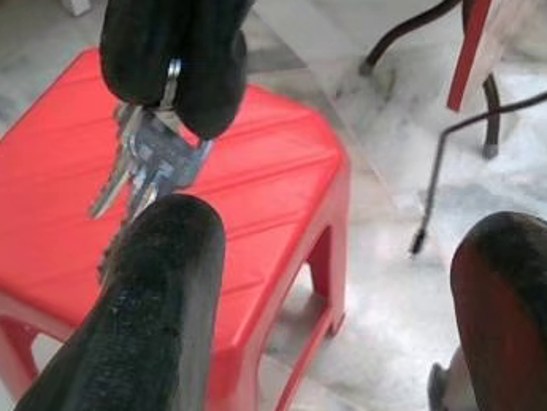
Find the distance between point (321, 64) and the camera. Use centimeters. 116.0
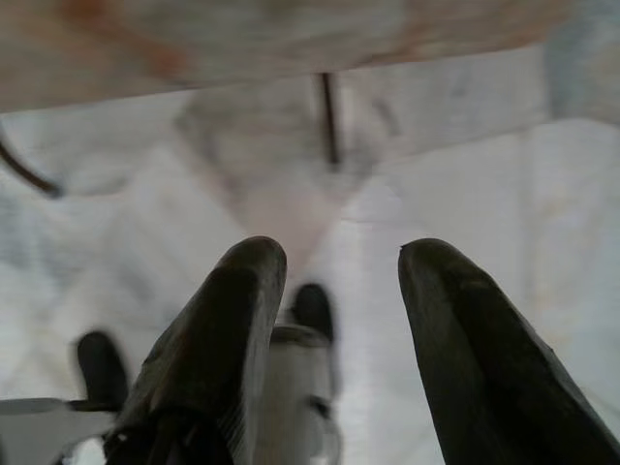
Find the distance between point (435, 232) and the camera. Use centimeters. 63.4
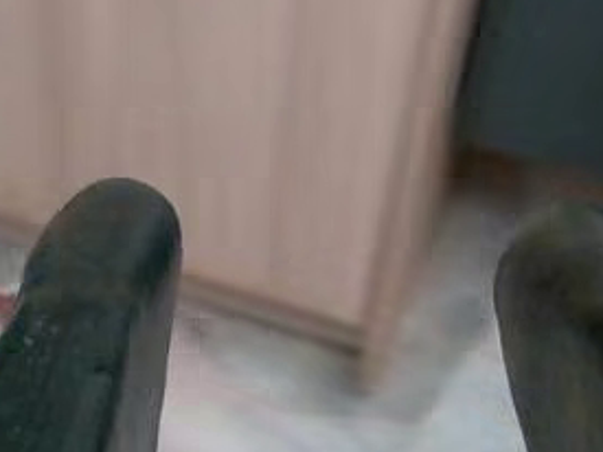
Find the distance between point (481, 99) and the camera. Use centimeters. 85.0
